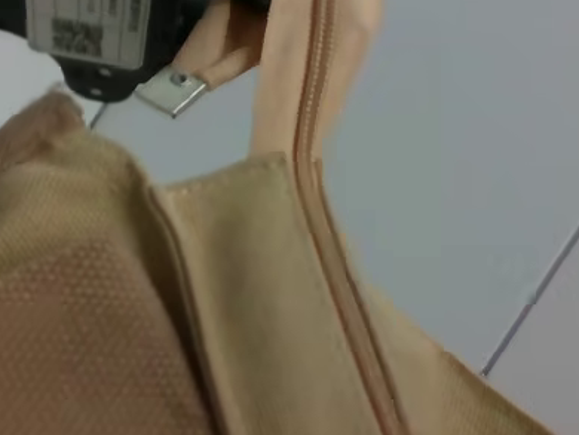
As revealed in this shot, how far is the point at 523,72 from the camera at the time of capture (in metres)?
0.553

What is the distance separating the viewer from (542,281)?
50.4cm

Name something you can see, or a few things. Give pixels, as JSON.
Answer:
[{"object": "zipper tape", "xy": [288, 37]}, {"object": "small metal tag", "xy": [168, 92]}]

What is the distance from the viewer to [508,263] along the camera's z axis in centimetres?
51.6

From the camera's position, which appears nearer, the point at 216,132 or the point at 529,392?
the point at 529,392

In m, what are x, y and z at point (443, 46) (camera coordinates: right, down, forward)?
(0.101, -0.112, 0.591)

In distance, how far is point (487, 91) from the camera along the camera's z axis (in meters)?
0.561

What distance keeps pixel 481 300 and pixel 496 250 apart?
1.21 inches

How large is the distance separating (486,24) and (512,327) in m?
0.199

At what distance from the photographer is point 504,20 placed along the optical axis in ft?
1.880

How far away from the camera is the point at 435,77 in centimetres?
58.5

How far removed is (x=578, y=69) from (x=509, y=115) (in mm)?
46

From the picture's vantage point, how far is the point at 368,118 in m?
0.602

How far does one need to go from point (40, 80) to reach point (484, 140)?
364 mm

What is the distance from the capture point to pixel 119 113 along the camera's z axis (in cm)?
74.9

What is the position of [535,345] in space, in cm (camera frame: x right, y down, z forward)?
(13.2, 6.9, 49.4)

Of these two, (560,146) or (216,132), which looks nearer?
(560,146)
